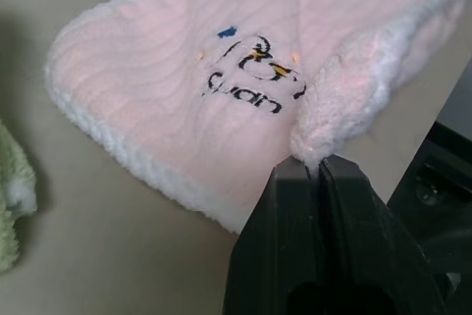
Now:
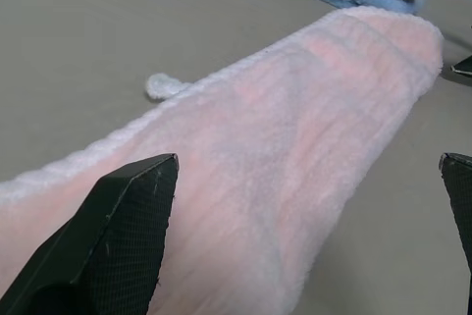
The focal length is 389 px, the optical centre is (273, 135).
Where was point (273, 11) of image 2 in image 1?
out of view
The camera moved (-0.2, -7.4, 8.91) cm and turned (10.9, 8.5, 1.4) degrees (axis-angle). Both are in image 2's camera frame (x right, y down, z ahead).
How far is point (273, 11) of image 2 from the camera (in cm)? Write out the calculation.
Same point in image 1: out of view, so can't triangulate
Depth by eye ~ 39.9 cm
